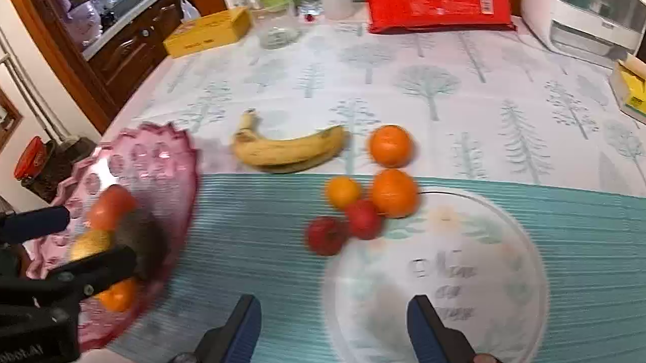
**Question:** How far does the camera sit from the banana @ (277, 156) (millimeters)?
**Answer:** The camera is 309 millimeters from the banana @ (277, 156).

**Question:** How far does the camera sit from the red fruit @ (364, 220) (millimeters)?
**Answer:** The camera is 256 millimeters from the red fruit @ (364, 220).

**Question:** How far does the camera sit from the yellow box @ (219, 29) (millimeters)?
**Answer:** The camera is 509 millimeters from the yellow box @ (219, 29).

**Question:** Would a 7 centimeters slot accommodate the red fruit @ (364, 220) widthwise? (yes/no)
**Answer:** Yes

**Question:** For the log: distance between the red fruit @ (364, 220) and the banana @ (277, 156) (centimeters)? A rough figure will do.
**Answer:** Somewhere around 12 centimeters.

